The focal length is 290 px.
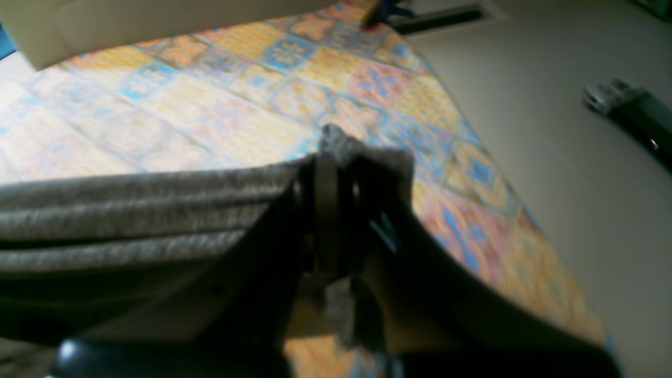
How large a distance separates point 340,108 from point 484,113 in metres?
0.197

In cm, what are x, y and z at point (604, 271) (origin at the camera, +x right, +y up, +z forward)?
(25.3, -7.7, 26.9)

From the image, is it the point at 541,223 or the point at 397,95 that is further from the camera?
the point at 397,95

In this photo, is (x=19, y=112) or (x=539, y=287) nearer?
(x=539, y=287)

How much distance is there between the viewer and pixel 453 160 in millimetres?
351

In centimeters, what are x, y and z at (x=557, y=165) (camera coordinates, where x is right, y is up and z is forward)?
(26.0, 2.8, 33.8)

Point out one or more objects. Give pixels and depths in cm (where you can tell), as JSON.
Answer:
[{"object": "bunched t-shirt", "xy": [130, 210]}, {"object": "table", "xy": [262, 104], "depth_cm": 42.4}]

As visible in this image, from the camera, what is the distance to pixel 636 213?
29.8 cm

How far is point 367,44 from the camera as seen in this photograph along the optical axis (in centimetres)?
48.9

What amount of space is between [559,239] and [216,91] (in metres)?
0.485

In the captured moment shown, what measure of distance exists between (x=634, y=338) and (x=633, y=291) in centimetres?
4.3

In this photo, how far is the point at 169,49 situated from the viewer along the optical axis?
20.27 inches

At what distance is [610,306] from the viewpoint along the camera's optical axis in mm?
253

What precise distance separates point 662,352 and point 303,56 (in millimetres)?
543

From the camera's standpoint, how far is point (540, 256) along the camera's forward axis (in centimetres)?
28.1

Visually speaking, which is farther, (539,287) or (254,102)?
(254,102)

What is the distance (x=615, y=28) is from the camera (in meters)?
0.483

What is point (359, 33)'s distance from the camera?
50.9 centimetres
